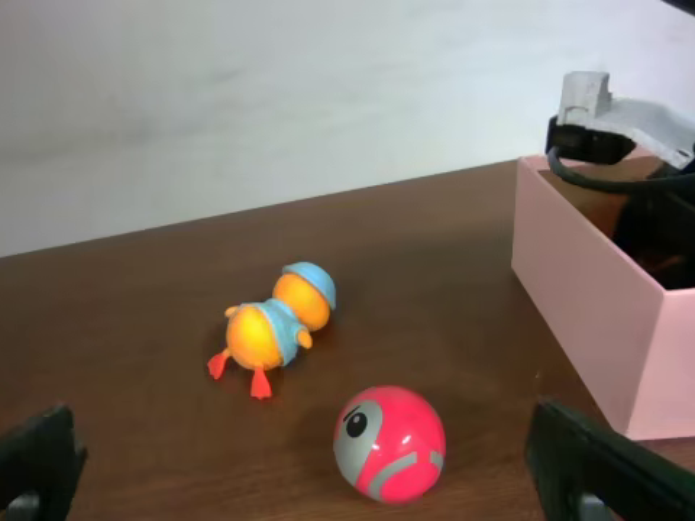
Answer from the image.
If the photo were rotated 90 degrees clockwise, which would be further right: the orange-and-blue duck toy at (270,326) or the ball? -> The orange-and-blue duck toy.
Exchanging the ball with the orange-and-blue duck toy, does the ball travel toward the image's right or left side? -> Left.
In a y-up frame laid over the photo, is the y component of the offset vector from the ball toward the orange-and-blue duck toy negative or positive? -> Positive.
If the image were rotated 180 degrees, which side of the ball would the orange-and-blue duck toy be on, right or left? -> Right.
